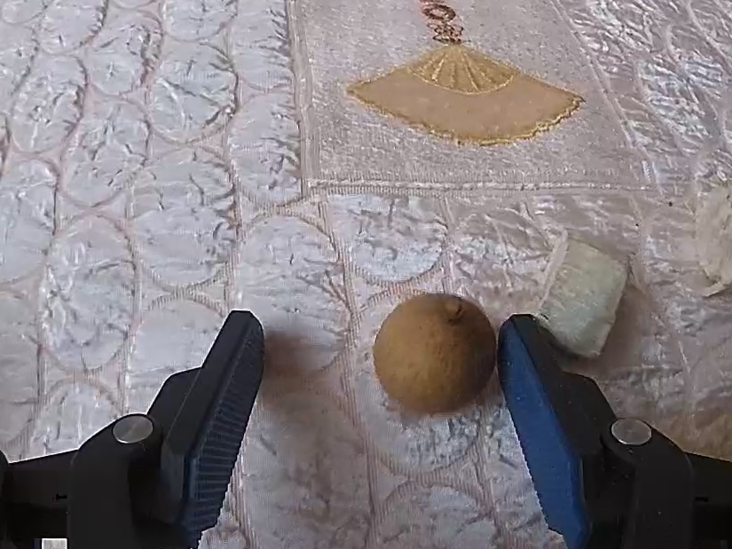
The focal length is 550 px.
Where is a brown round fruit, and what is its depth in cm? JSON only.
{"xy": [436, 340], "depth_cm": 10.9}
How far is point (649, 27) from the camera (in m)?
0.197
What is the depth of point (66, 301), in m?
0.125
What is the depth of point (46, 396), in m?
0.111
